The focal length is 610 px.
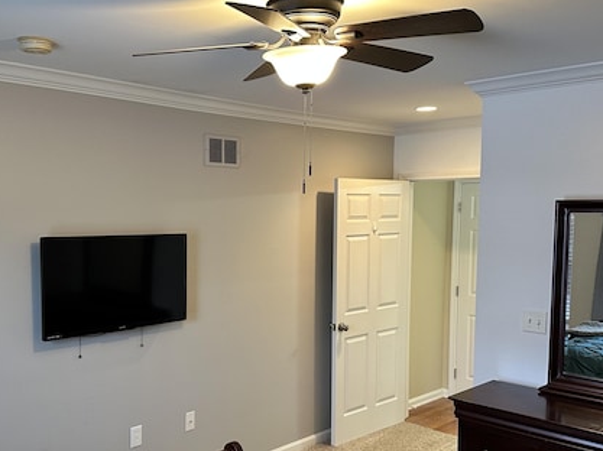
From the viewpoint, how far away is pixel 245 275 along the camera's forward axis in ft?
13.5

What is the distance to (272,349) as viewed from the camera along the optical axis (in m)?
4.32

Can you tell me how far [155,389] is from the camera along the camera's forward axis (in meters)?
3.60

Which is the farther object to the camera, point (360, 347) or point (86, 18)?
point (360, 347)

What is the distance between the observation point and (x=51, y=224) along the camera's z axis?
3111 millimetres

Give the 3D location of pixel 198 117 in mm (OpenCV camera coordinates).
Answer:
(-642, -669, 3822)

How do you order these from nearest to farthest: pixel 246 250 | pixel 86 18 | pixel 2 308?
pixel 86 18
pixel 2 308
pixel 246 250

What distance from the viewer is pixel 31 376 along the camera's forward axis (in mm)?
3035

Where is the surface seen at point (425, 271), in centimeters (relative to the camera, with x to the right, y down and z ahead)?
(113, 42, 575)

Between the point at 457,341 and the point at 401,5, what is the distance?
4.39 meters

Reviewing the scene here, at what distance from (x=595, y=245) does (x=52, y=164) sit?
2.76m

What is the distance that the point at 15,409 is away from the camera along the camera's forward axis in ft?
9.75

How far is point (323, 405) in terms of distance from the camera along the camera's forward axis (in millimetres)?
4739

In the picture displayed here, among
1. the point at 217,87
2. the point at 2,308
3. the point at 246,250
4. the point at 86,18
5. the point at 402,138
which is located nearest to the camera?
the point at 86,18

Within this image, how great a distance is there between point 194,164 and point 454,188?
9.77ft

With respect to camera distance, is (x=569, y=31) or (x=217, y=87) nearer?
(x=569, y=31)

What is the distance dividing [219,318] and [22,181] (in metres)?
1.54

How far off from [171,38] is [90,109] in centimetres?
105

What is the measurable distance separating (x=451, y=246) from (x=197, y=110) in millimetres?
3122

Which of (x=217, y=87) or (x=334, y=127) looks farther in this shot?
(x=334, y=127)

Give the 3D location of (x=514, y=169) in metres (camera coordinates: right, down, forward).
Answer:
(1.12, -0.29, 3.41)

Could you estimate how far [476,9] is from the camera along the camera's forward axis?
7.17ft

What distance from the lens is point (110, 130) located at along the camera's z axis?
11.1ft
